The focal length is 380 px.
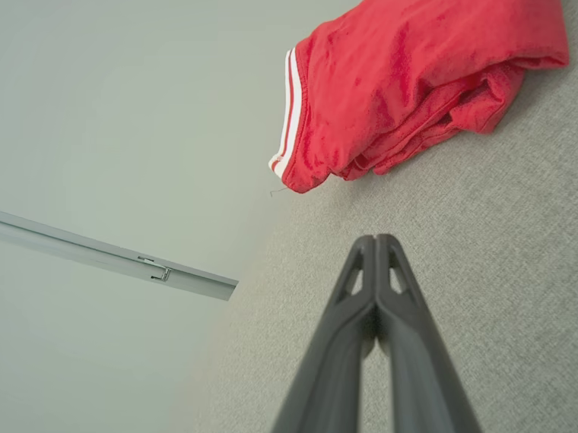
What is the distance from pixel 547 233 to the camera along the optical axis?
0.432 ft

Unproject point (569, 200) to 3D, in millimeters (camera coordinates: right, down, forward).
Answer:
(106, -6, 127)

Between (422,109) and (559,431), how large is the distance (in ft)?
0.517

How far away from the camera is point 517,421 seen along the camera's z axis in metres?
0.126

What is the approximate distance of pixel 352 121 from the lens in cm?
22.0

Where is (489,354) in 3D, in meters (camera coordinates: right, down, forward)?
(0.081, 0.056, 0.141)

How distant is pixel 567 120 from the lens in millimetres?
137

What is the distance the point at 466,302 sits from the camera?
0.516 feet

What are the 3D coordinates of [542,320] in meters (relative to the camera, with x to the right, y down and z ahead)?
(0.093, 0.039, 0.125)

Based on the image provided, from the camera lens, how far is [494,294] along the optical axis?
146 mm

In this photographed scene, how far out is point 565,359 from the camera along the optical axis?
116 mm

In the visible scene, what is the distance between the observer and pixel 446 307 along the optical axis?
0.549 feet

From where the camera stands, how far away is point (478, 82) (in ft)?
0.565
